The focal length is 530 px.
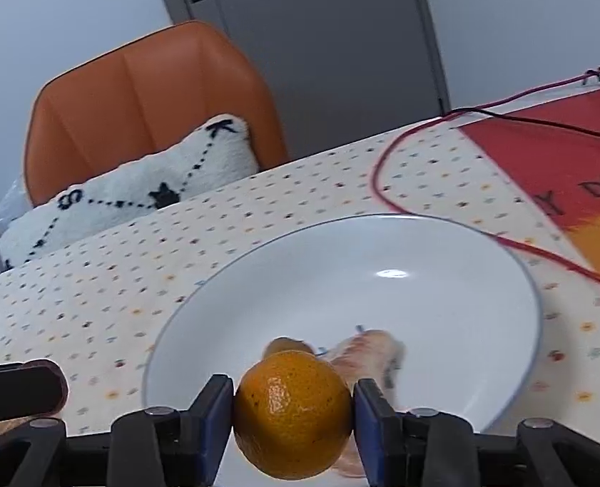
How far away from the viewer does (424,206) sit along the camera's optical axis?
0.408 metres

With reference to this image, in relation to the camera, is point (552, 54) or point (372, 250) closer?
point (372, 250)

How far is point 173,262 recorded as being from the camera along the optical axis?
45.5 centimetres

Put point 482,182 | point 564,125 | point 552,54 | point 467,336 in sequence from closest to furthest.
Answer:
point 467,336
point 482,182
point 564,125
point 552,54

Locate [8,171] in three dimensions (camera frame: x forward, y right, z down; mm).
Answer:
(1839, -1128, -288)

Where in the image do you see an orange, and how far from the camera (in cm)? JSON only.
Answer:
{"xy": [294, 415], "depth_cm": 11.7}

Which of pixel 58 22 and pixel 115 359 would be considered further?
pixel 58 22

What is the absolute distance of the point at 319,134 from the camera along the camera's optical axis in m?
1.955

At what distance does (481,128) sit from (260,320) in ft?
1.033

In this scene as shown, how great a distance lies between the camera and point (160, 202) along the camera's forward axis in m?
0.864

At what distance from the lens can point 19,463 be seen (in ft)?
0.249

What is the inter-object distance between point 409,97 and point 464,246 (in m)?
1.756

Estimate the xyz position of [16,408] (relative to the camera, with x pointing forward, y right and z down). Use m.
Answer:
(0.146, -0.090, 0.052)

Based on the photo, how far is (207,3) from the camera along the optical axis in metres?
1.671

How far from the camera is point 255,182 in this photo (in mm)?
555

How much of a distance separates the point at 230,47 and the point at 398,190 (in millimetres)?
579

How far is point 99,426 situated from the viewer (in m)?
0.301

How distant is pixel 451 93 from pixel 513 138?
1544 mm
